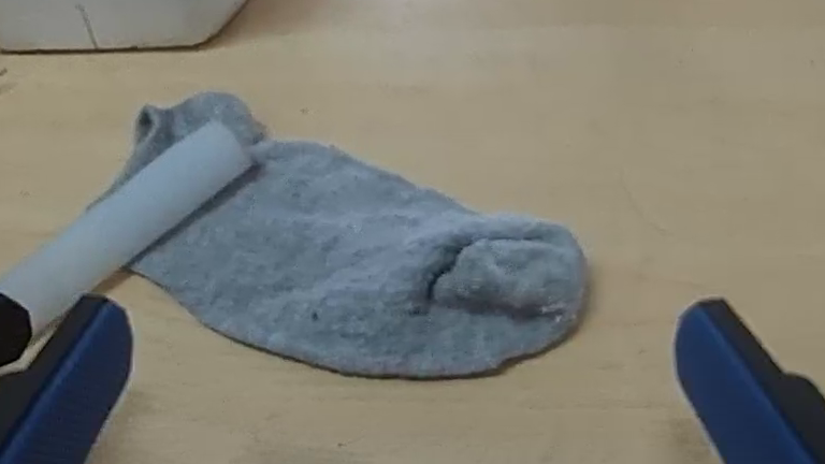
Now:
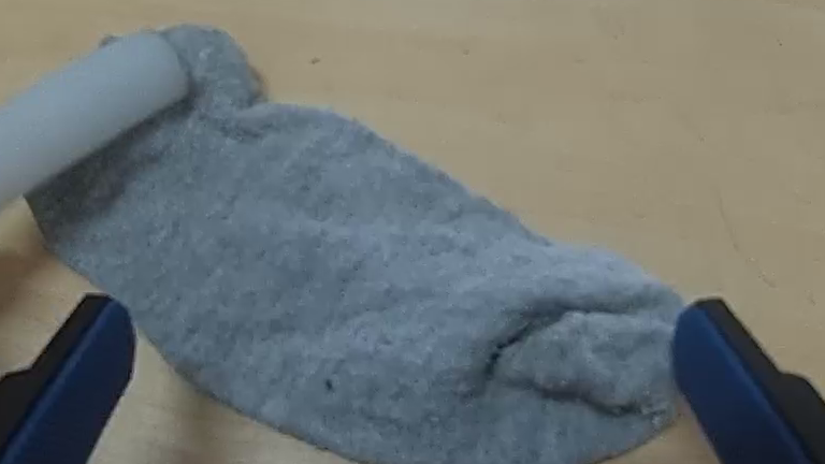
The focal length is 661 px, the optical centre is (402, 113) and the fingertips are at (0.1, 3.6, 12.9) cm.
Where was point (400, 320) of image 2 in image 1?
[365, 267]
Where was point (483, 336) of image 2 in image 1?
[420, 265]
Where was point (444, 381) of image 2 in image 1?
[395, 302]
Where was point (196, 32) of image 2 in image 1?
[211, 97]
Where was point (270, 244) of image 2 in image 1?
[273, 232]
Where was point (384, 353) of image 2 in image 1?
[352, 288]
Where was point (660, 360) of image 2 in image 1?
[551, 269]
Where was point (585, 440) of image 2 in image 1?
[507, 341]
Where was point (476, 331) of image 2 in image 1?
[415, 263]
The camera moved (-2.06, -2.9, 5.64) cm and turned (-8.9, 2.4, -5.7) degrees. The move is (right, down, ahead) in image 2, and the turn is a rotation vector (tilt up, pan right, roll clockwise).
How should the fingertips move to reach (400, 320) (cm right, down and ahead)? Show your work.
In image 1: (365, 267)
Lens distortion: small
With the camera's turn undone = (365, 267) rotated by (8.9, -2.4, 5.7) degrees = (329, 157)
Shift in y = 157 - 320 = -163 px
Pixels from centre = 157 - 113 = 44 px
Depth = (focal length × move down - pixels from centre × move ahead) / shift = (661 × (-2.9) - 44 × 5.64) / (-163) = (-1916.9 - 248.16) / (-163) = -2165.06 / (-163) = 13.3 cm
Right of the camera = (x - centre x) × depth / focal length = (400 - 402) × 13.3 / 661 = 0.0 cm
Down from the camera = (y - centre y) × depth / focal length = (320 - 113) × 13.3 / 661 = 4.2 cm
Offset = (right, down, depth) - fingertips = (0.0, 4.2, 13.3) - (0.1, 3.6, 12.9) = (-0.1, 0.6, 0.4) cm
Between the fingers? yes
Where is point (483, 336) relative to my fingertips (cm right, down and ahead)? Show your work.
In image 1: (420, 265)
Lens distortion: small
With the camera's turn undone = (420, 265) rotated by (8.9, -2.4, 5.7) degrees = (382, 160)
Shift in y = 160 - 336 = -176 px
Pixels from centre = 160 - 113 = 47 px
Depth = (focal length × move down - pixels from centre × move ahead) / shift = (661 × (-2.9) - 47 × 5.64) / (-176) = (-1916.9 - 265.08) / (-176) = -2181.98 / (-176) = 12.4 cm
Right of the camera ≈ 1.6 cm
Down from the camera ≈ 4.4 cm
Offset = (right, down, depth) - fingertips = (1.6, 4.4, 12.4) - (0.1, 3.6, 12.9) = (1.5, 0.8, -0.5) cm
Between the fingers? yes
